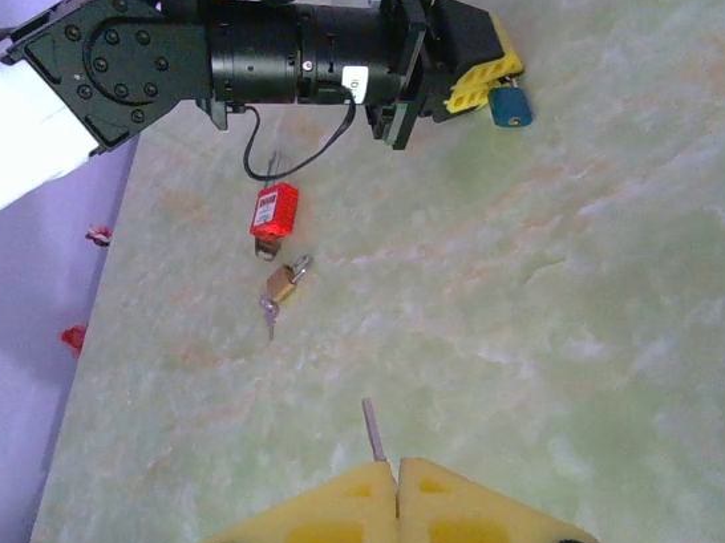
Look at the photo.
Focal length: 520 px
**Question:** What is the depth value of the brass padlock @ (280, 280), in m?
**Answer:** 0.446 m

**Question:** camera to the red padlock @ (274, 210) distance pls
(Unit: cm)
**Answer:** 47.3 cm

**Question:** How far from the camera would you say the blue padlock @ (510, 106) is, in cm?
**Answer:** 33.1 cm

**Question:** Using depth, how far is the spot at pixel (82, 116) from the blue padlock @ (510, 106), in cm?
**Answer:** 24.4 cm

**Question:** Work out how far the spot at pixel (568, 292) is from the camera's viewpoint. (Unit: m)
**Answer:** 0.277 m

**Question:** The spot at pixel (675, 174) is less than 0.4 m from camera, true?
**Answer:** Yes

